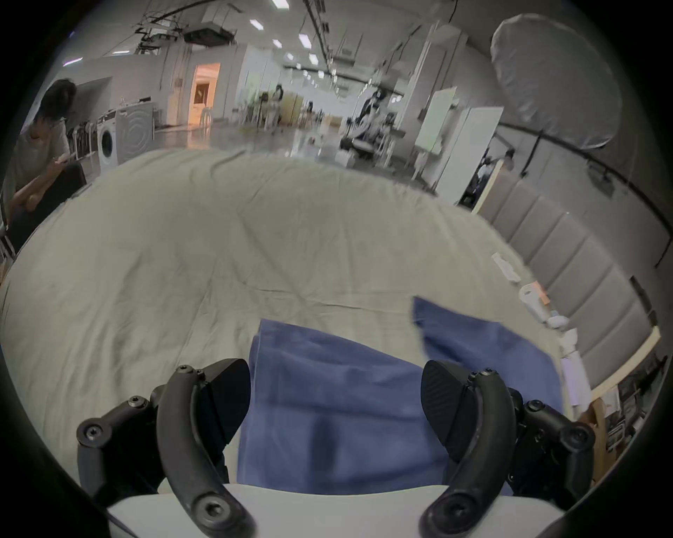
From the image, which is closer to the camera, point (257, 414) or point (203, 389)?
point (203, 389)

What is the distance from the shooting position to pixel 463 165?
7.349 ft

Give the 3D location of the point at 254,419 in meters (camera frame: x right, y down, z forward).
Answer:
(-0.071, 0.129, 0.131)

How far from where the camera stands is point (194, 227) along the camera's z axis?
0.290 meters

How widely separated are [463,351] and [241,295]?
320 mm

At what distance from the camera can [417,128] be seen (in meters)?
4.167

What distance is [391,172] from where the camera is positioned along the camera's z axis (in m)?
3.398

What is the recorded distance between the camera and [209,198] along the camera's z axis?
0.370 metres

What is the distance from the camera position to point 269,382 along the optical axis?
160 mm

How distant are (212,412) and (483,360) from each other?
0.342 meters

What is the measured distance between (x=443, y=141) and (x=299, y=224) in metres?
3.953

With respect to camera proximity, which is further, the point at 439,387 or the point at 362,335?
the point at 362,335

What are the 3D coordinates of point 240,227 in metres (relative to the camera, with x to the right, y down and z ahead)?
(-0.171, -0.075, 0.323)

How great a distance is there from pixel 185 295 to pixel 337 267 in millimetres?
225

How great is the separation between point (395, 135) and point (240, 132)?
347.9 cm

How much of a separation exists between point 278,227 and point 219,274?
0.151m

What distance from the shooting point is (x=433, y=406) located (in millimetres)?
77

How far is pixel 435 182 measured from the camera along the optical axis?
304.8 centimetres

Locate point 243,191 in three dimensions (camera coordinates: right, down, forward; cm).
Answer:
(-22.6, -18.9, 42.4)

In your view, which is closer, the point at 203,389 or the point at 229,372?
the point at 203,389

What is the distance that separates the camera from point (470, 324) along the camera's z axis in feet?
0.962

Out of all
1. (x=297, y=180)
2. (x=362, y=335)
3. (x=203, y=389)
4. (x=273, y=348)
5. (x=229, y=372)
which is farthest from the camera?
(x=297, y=180)

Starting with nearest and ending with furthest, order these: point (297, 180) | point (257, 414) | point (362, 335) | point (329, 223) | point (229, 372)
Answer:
point (229, 372)
point (257, 414)
point (362, 335)
point (329, 223)
point (297, 180)
